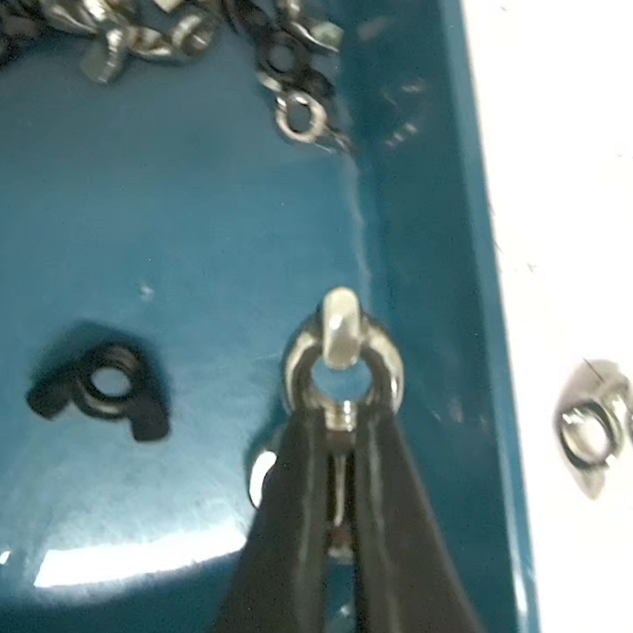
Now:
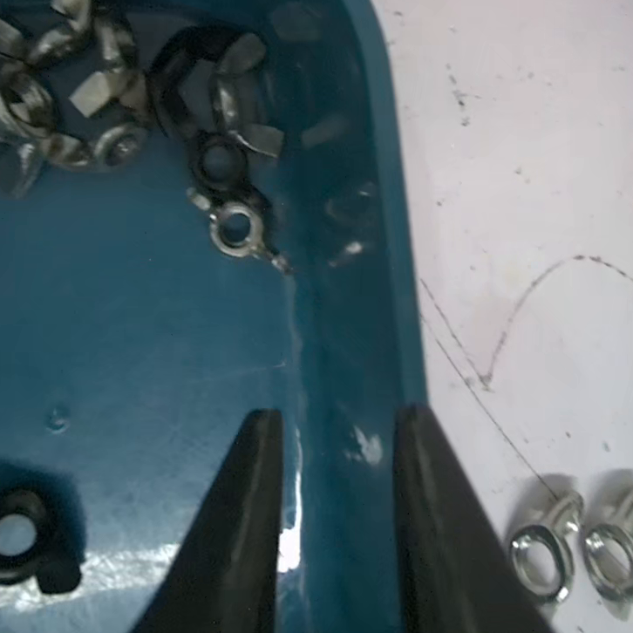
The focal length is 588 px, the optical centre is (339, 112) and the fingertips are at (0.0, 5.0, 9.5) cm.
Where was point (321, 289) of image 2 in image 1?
[383, 169]
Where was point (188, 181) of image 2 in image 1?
[255, 73]
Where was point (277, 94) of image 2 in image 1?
out of view
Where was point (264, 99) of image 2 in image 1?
out of view
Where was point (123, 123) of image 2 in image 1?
[199, 14]
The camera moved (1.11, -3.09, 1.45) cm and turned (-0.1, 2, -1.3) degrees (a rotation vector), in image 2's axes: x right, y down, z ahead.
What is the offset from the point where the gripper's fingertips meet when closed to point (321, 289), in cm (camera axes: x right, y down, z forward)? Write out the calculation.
Match in image 1: (383, 169)
Lens distortion: small
With the camera's turn undone = (383, 169) rotated by (0.1, -2, 1.3) degrees = (361, 169)
Shift in y = 169 − 289 = -120 px
Pixels from centre = 169 − 112 = 57 px
Depth = (focal length × move down − pixels from centre × move ahead) / shift = (588 × (-3.09) − 57 × 1.45) / (-120) = (-1816.92 − 82.65) / (-120) = -1899.57 / (-120) = 15.8 cm
Right of the camera ≈ -0.5 cm
Down from the camera ≈ 4.5 cm
Offset = (right, down, depth) − fingertips = (-0.5, 4.5, 15.8) − (0.0, 5.0, 9.5) = (-0.5, -0.5, 6.3) cm
Would the fingertips close on that exact spot? no
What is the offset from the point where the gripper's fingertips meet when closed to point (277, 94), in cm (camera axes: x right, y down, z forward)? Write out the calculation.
Match in image 1: out of view, so can't triangulate
Depth by eye ≈ 17.0 cm
Right of the camera = (x − centre x) × depth / focal length = (277 − 339) × 17.0 / 588 = -1.8 cm
Down from the camera = (y − centre y) × depth / focal length = (94 − 112) × 17.0 / 588 = -0.5 cm
Offset = (right, down, depth) − fingertips = (-1.8, -0.5, 17.0) − (0.0, 5.0, 9.5) = (-1.8, -5.5, 7.5) cm
Would the fingertips close on that exact spot? no
